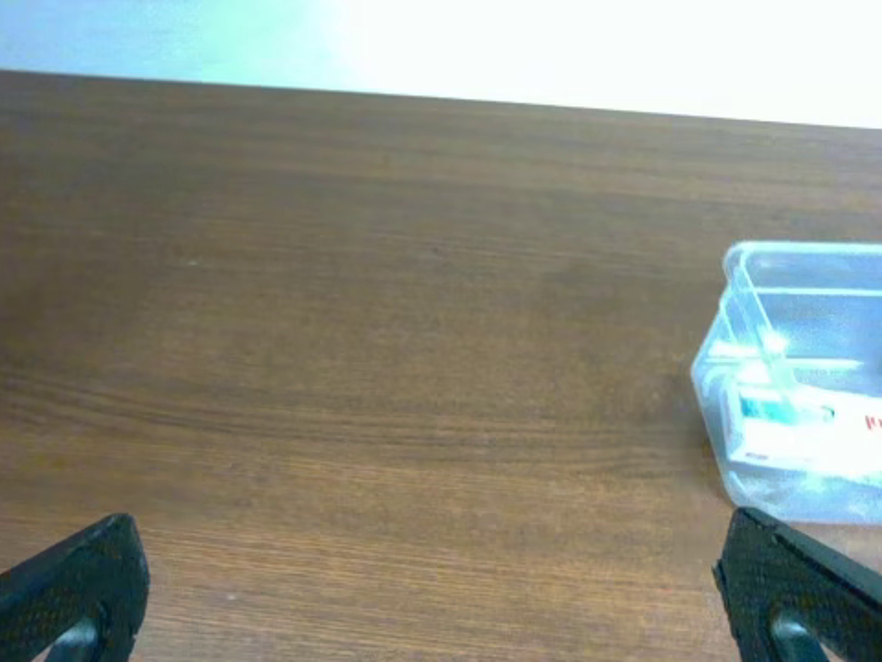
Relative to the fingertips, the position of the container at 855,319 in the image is higher.
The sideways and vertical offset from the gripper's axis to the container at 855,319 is 266 mm to the right and 87 mm down.
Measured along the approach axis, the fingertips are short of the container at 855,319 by 274 mm.
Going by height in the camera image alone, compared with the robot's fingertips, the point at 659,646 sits lower.
